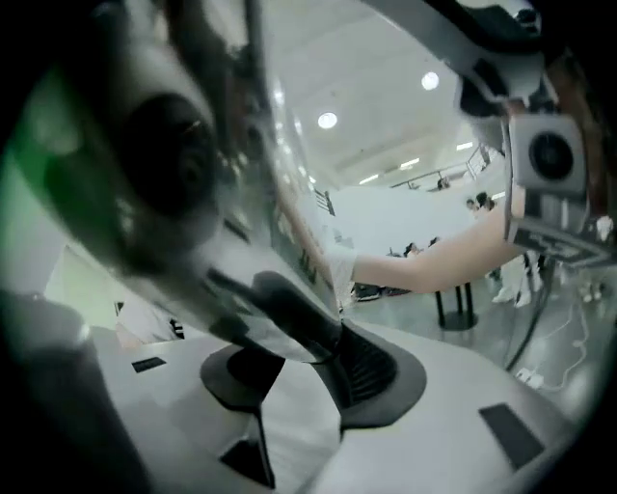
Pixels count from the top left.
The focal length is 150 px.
What's the range from the camera to the surface at <336, 237>? I need it in m.

4.97 m

